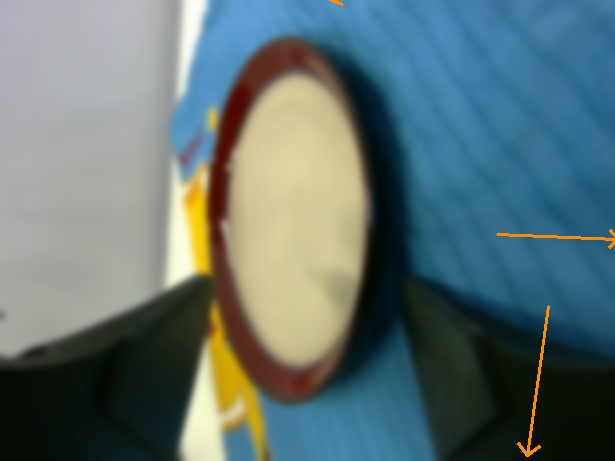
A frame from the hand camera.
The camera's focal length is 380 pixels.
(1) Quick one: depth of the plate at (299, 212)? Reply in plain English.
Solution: The plate at (299, 212) lies at roughly 21.1 centimetres from the camera.
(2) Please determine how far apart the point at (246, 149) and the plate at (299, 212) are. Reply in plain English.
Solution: In the real scene, the point at (246, 149) and the plate at (299, 212) are separated by 8.7 centimetres, point to point.
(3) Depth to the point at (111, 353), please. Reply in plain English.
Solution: Relative to the camera, the point at (111, 353) sits at a depth of 7.6 centimetres.
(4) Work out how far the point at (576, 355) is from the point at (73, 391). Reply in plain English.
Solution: Between the point at (576, 355) and the point at (73, 391), the distance is 8.9 centimetres.
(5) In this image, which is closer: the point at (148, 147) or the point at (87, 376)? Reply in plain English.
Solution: From the camera's viewpoint, the closer of the point at (148, 147) and the point at (87, 376) is the point at (87, 376).
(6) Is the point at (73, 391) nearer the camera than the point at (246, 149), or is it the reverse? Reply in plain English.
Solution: In this photo, of the point at (73, 391) and the point at (246, 149), the one closer to the camera is the point at (73, 391).
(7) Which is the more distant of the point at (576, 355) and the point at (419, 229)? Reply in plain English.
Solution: Out of the point at (576, 355) and the point at (419, 229), the one further from the camera is the point at (419, 229).
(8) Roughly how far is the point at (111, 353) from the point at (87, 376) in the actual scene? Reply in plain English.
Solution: The point at (111, 353) and the point at (87, 376) are 0.8 centimetres apart.
